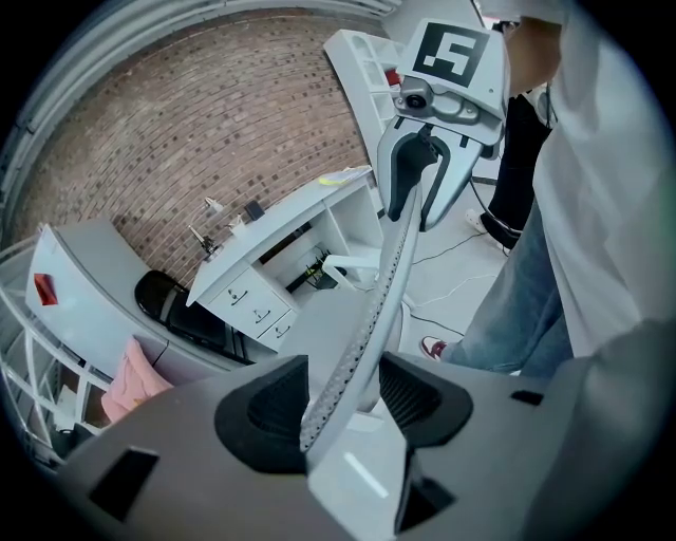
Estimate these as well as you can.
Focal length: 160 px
Which is the more distant of the spot at pixel column 363, row 129 and the spot at pixel column 357, row 380?
Answer: spot at pixel column 363, row 129
Which is farther away in this picture, the spot at pixel column 470, row 215 or the white desk near column 284, row 228?
Answer: spot at pixel column 470, row 215
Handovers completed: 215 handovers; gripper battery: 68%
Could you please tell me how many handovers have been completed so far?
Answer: So far, 215 handovers have been completed.
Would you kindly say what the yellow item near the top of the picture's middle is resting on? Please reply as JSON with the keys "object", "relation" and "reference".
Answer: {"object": "yellow item", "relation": "on", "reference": "white desk"}
I want to know how far the spot at pixel column 417, row 174 is from the camera. Measure in meters. Round it. Digits only.
Answer: 0.16
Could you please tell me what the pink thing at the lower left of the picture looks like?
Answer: A piece of pink fabric
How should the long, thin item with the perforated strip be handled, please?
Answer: Gently, without bending or twisting it
